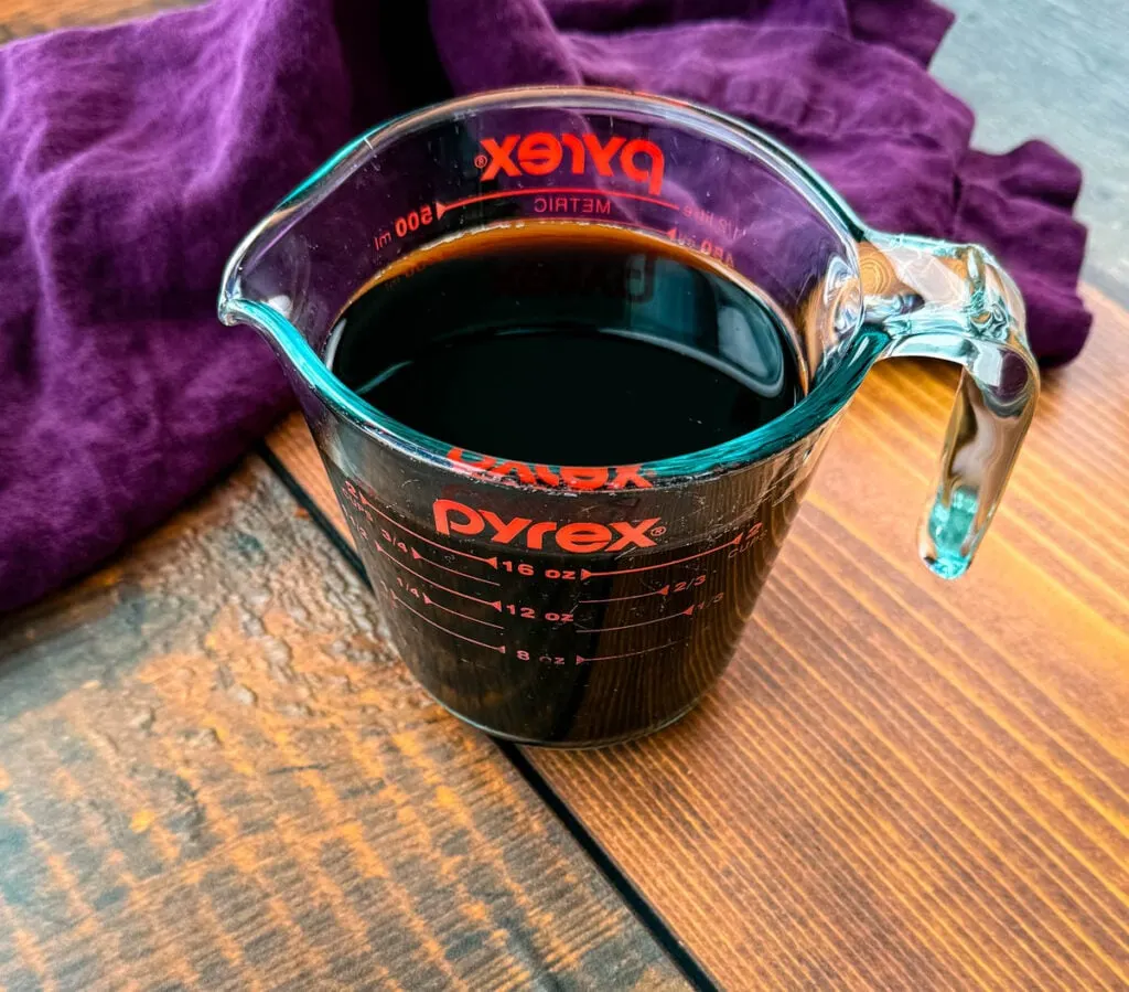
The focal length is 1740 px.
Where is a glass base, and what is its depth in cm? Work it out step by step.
Location: (566, 744)
Edge pixels: (421, 688), (686, 714)
Size in pixels = √((686 − 421)² + (714 − 688)²) = 266 px
True size ≈ 5.6 cm
Depth = focal length × true size ÷ size in pixels = 1740 × 5.6 ÷ 266 = 36.6 cm
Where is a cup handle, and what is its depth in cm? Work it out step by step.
Location: (991, 374)
Edge pixels: (931, 238), (965, 571)
Size in pixels = √((965 − 931)² + (571 − 238)²) = 335 px
True size ≈ 6.3 cm
Depth = focal length × true size ÷ size in pixels = 1740 × 6.3 ÷ 335 = 32.7 cm
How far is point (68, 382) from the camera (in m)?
0.421
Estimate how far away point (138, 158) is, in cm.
44.6
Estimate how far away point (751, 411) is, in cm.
35.3
